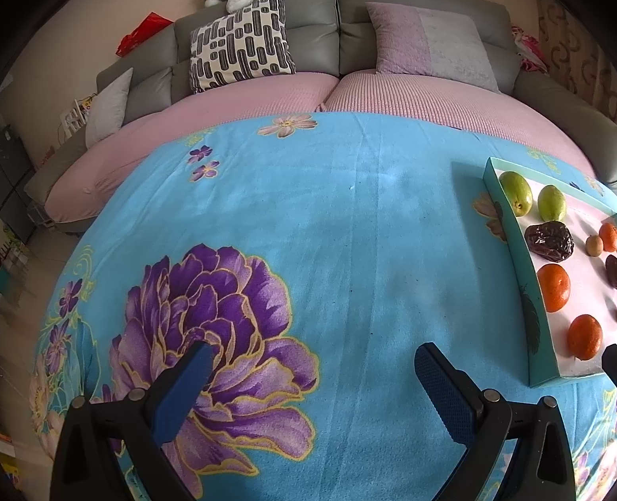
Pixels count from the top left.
From the lens, the big purple printed flower at (213, 309) is about 155 millimetres away.
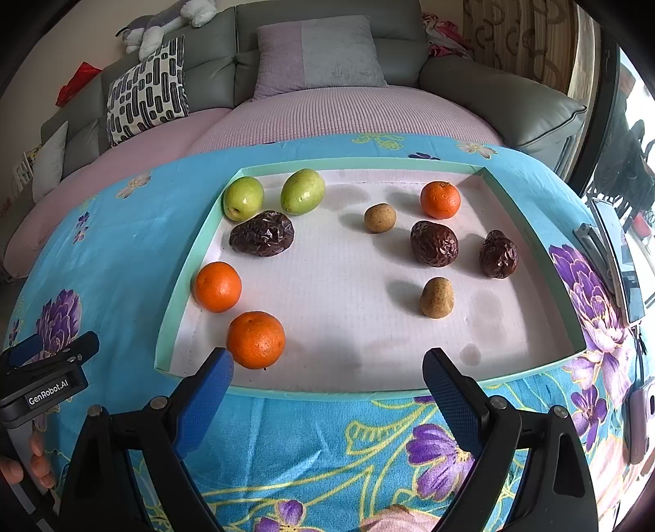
From the lens, the shallow tray at (319, 395) is about 111 millimetres away.
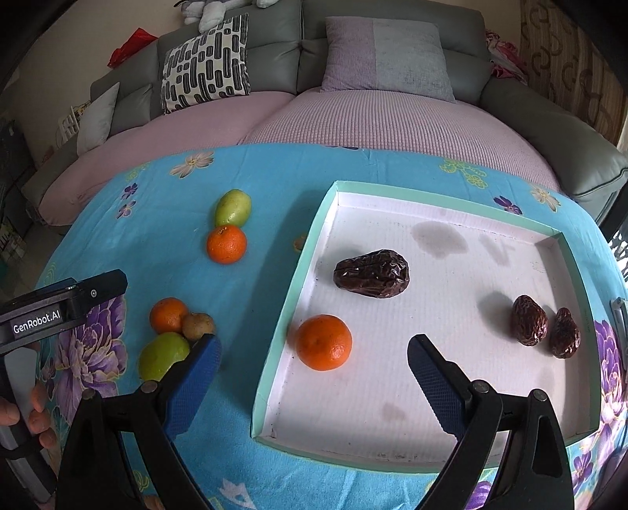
From the lens, the shallow teal-rimmed tray at (314, 251) is about 194 millimetres away.
